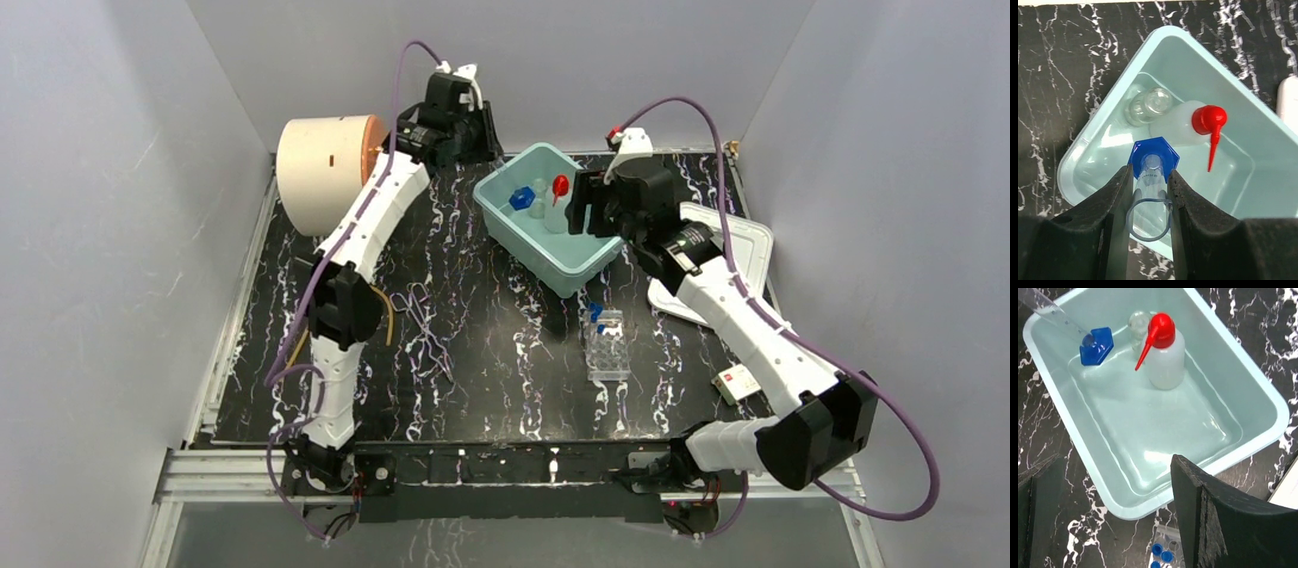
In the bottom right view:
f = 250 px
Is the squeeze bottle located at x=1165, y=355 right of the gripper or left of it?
right

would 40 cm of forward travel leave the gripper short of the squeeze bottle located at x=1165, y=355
no

